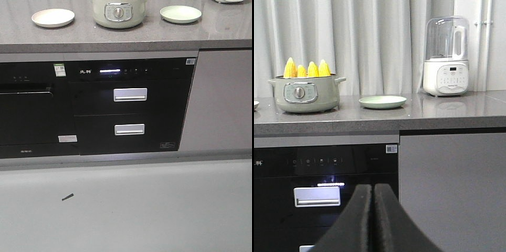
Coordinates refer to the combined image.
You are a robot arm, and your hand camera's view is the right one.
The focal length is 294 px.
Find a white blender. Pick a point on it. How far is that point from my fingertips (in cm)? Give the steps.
Where the fingertips would meet: at (374, 206), depth: about 12.0 cm
White blender: at (446, 56), depth: about 143.2 cm
Forward = object depth - fingertip depth = 143.2 - 12.0 = 131.2 cm
Right of the fingertips: about 34.9 cm
Down from the fingertips: about -40.2 cm
Straight-line distance = sqrt(forward^2 + right^2 + down^2) = sqrt(131.2^2 + 34.9^2 + (-40.2)^2) = 141.6 cm
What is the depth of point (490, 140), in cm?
101.3
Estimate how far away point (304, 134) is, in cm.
100.3
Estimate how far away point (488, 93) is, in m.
1.502
